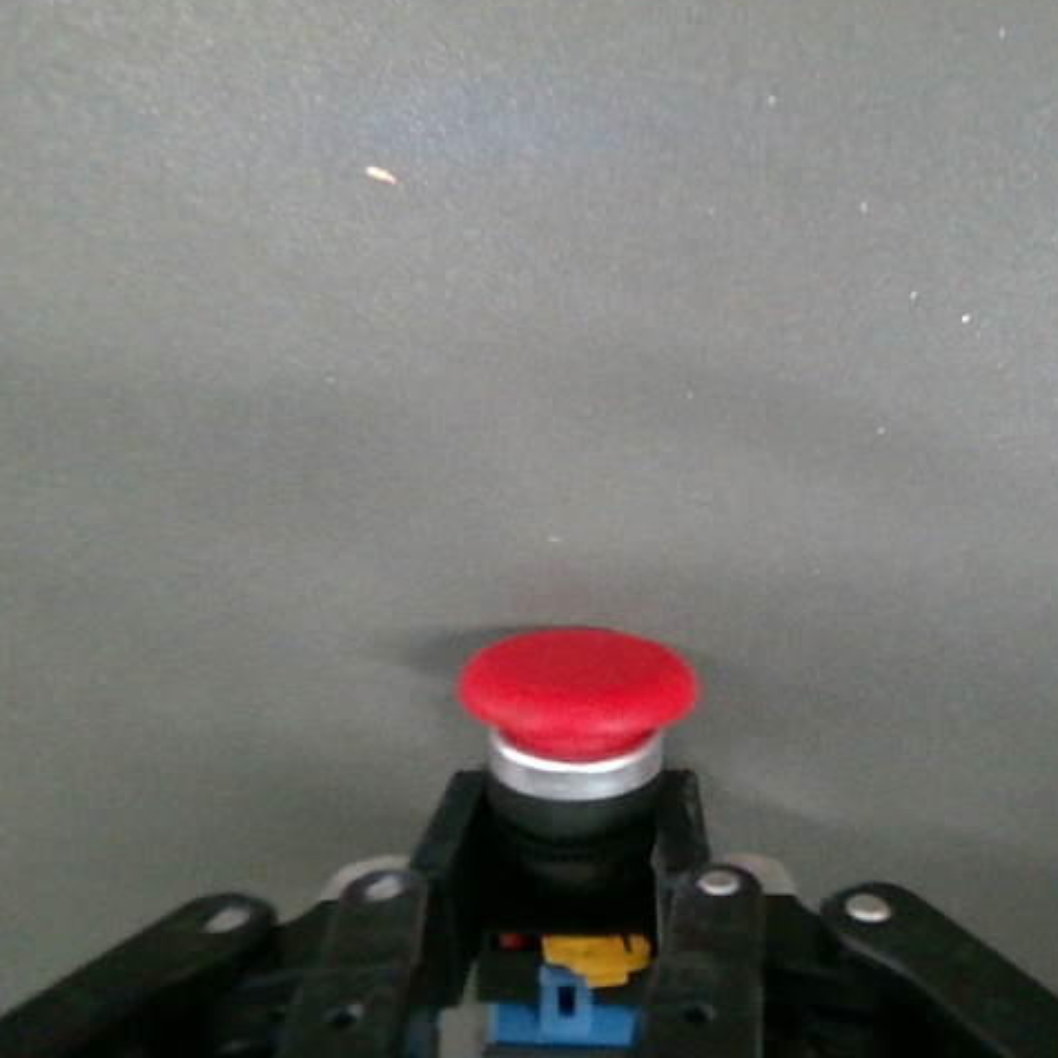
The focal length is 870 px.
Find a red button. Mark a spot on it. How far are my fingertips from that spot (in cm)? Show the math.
Where the fingertips would meet: pixel (576, 859), depth ≈ 16.4 cm
Red button: pixel (566, 691), depth ≈ 13.7 cm
Forward = object depth - fingertip depth = 13.7 - 16.4 = -2.7 cm
Right of the fingertips ≈ 0.0 cm
Down from the fingertips ≈ -3.7 cm
Distance = sqrt(forward^2 + right^2 + down^2) = sqrt((-2.7)^2 + 0.0^2 + (-3.7)^2) = 4.6 cm
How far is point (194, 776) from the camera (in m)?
0.17
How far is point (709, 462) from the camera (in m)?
0.15
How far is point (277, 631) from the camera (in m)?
0.16
